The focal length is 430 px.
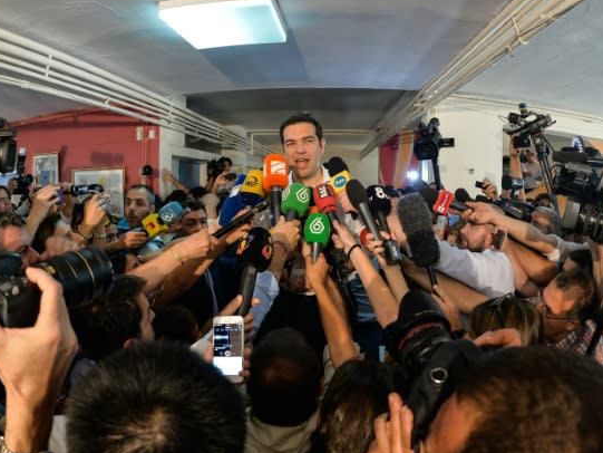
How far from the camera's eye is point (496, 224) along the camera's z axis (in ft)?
6.94

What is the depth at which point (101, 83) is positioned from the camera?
4349mm

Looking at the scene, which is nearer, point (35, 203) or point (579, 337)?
point (579, 337)

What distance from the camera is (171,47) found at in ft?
13.2

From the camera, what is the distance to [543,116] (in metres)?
2.95

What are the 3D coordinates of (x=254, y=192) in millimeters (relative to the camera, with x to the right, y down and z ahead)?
(-234, -169, 2112)

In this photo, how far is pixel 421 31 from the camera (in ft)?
12.2

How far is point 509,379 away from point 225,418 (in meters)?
0.42

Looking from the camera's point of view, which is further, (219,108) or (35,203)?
(219,108)

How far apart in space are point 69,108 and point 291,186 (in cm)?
531

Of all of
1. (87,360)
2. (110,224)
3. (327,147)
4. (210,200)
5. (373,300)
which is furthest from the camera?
(327,147)

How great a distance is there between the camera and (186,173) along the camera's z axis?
726 cm

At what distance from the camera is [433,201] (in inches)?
97.0

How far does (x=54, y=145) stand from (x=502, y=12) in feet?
19.4

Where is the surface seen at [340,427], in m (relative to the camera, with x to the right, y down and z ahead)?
(0.09, 0.45, 0.97)

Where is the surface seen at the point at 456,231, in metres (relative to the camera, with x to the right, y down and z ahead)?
(1.05, 0.03, 2.96)

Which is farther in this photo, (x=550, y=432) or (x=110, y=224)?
(x=110, y=224)

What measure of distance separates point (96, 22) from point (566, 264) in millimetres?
3650

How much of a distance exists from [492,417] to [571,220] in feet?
2.73

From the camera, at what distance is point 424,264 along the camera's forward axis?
158 centimetres

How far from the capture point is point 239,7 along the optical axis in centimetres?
305

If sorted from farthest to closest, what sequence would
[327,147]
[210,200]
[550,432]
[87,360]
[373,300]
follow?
[327,147]
[210,200]
[373,300]
[87,360]
[550,432]

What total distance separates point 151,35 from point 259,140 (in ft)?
20.1
